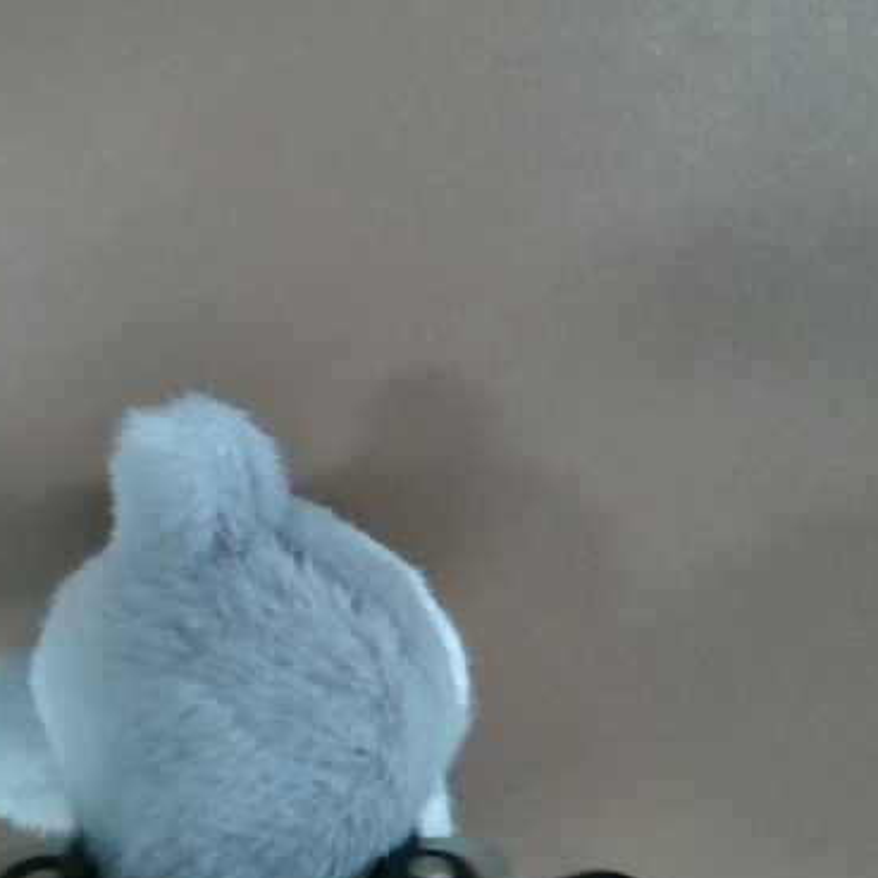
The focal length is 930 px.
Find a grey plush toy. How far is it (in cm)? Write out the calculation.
Pixel: (235, 705)
Edge pixels: (44, 628), (385, 851)
Size in the image = √((385 − 44)² + (851 − 628)²) = 407 px
Physical size ≈ 5.7 cm
Distance = focal length × physical size / size in the image = 930 × 5.7 / 407 = 13.0 cm
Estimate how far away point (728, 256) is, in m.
0.18
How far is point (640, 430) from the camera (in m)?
0.19
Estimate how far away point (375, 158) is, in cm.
18.7
